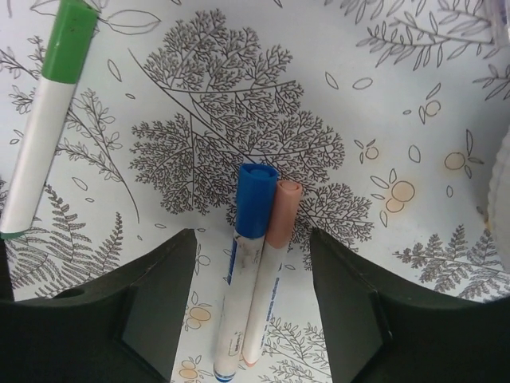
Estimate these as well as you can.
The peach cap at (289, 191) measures 0.4 inches across.
